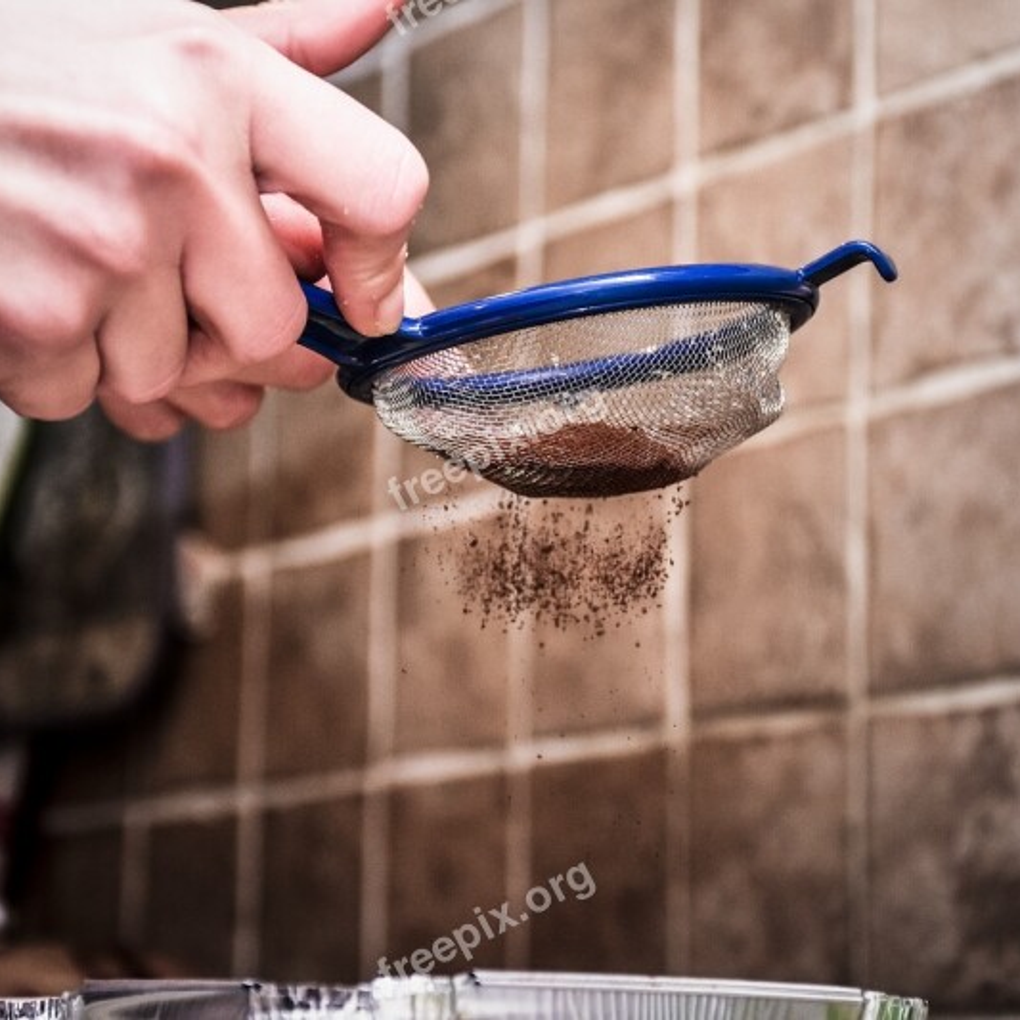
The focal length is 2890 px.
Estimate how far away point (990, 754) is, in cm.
64.5
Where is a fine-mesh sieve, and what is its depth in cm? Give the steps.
Location: (588, 374)
Edges: (347, 391), (892, 276)
Size in the image = sqrt((892 - 347)**2 + (391 - 276)**2) = 557 px
Physical size ~ 11.0 cm
Distance from the camera = focal length * physical size / size in the image = 2890 * 11.0 / 557 = 57.1 cm
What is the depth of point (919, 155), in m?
0.68
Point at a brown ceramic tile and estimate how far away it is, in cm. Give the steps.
Location: (969, 228)
Edges: (942, 366), (1019, 14)
Size in the image = sqrt((1019 - 942)**2 + (366 - 14)**2) = 360 px
Physical size ~ 8.3 cm
Distance from the camera = focal length * physical size / size in the image = 2890 * 8.3 / 360 = 66.6 cm
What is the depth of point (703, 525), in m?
0.72
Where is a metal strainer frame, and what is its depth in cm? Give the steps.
Location: (571, 305)
Edges: (307, 345), (892, 265)
Size in the image = sqrt((892 - 307)**2 + (345 - 265)**2) = 590 px
Physical size ~ 11.4 cm
Distance from the camera = focal length * physical size / size in the image = 2890 * 11.4 / 590 = 55.8 cm
